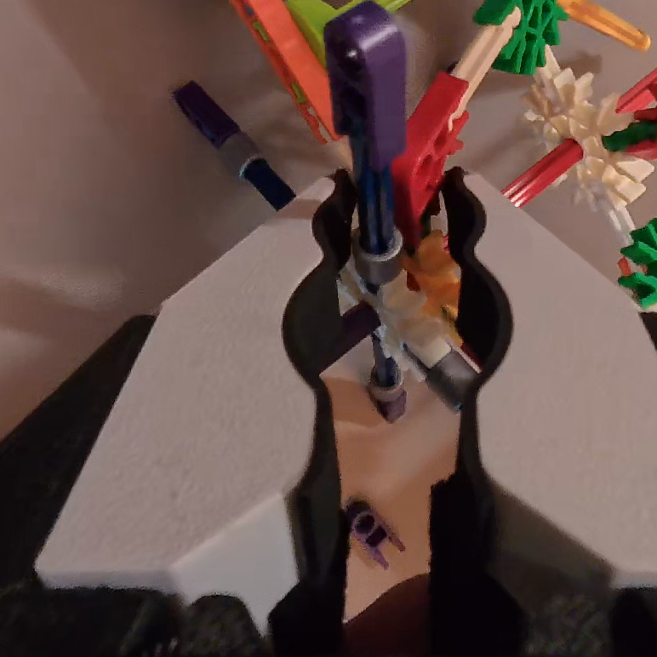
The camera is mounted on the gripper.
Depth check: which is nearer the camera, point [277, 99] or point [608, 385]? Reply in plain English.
Looking at point [277, 99] and point [608, 385], what sits nearer the lens is point [608, 385].
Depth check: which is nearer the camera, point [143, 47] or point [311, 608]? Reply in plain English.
Looking at point [143, 47] and point [311, 608], what sits nearer the lens is point [143, 47].
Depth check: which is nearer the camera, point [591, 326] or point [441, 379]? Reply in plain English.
Looking at point [591, 326] and point [441, 379], what sits nearer the lens is point [591, 326].
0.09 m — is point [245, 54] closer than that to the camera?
nope
